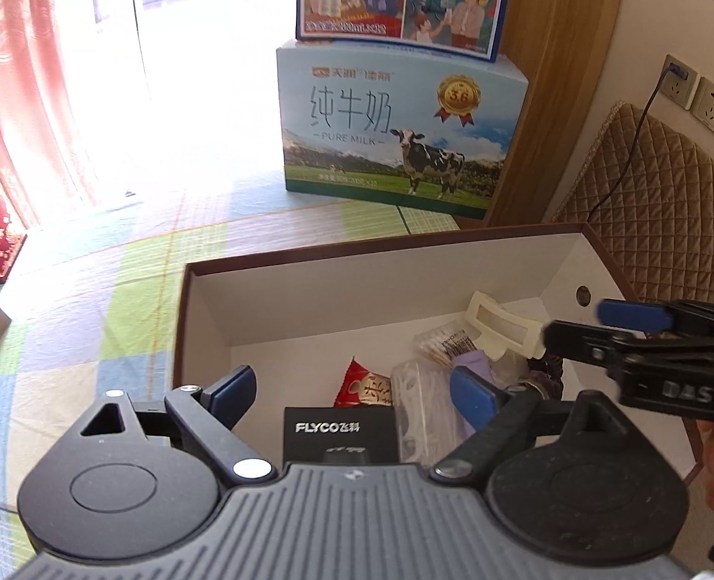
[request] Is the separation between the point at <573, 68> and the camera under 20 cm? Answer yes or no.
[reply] no
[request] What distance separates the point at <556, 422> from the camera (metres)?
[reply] 0.084 m
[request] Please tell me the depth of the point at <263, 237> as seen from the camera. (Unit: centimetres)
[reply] 40.3 cm
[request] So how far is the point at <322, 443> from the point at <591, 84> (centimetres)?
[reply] 81.4 cm
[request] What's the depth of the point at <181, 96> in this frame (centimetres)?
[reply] 116.4 cm
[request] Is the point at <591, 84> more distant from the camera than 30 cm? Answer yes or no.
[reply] yes
